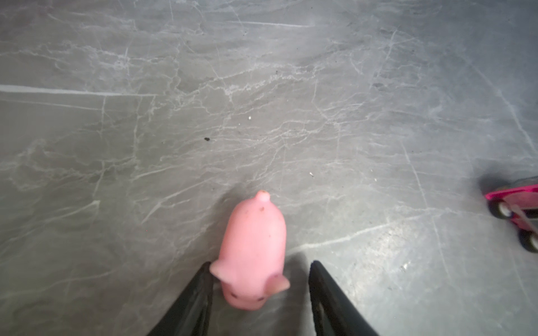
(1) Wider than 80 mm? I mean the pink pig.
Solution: No
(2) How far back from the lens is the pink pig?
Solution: Maybe 81 mm.
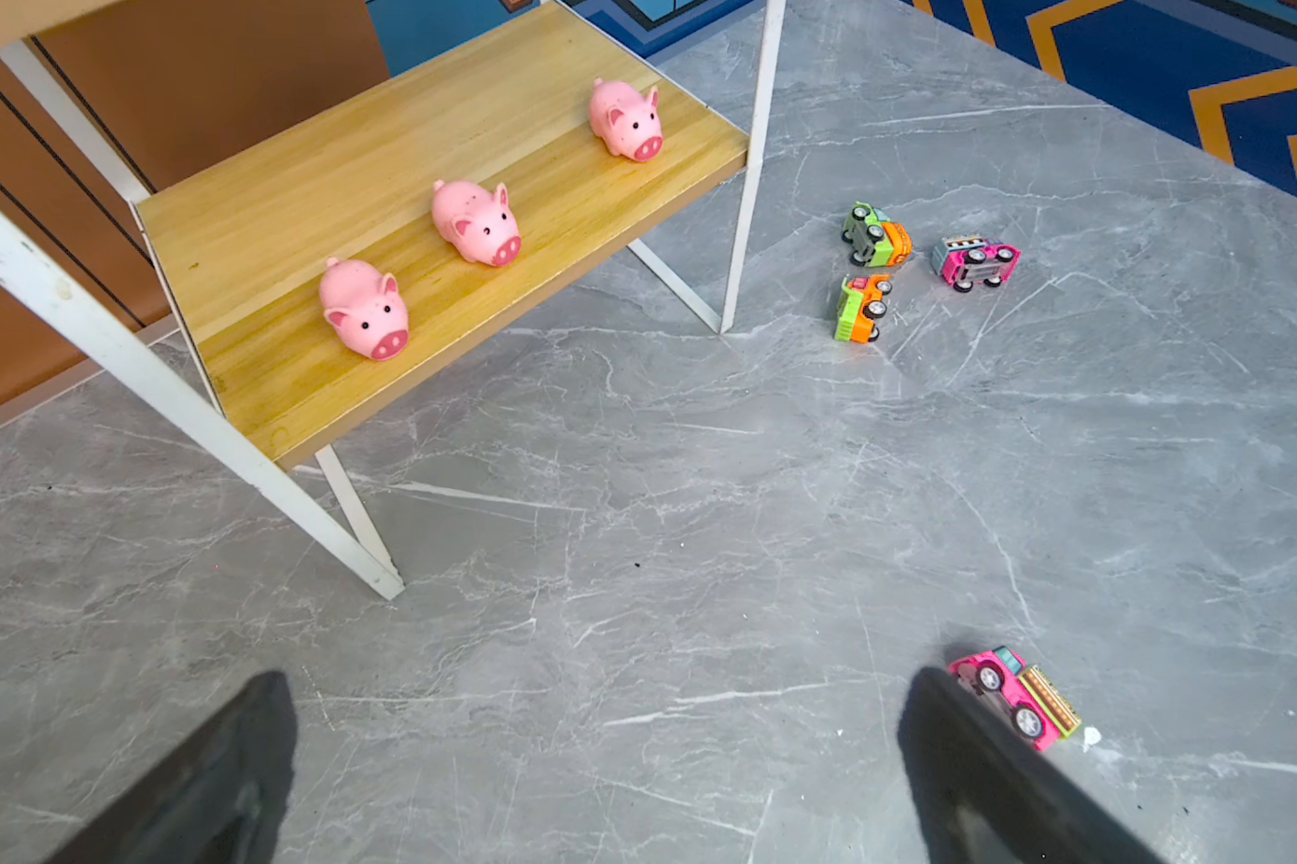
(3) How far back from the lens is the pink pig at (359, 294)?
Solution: Maybe 271 mm.
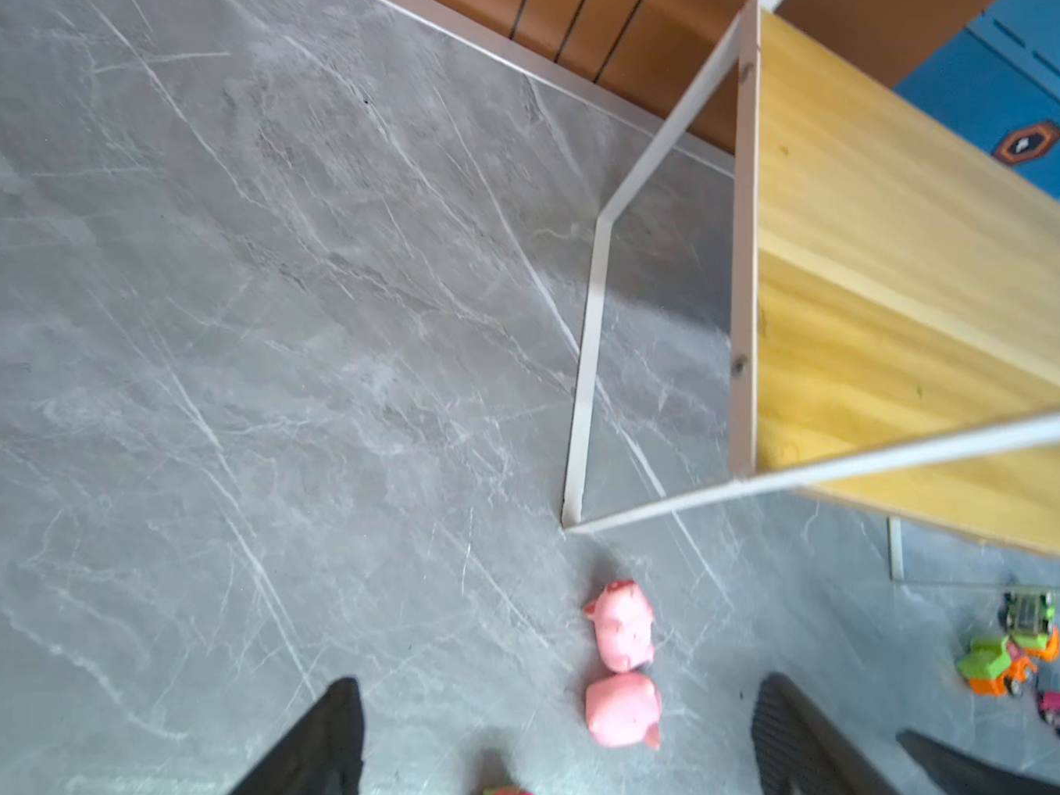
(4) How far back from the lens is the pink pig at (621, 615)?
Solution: Maybe 281 mm.
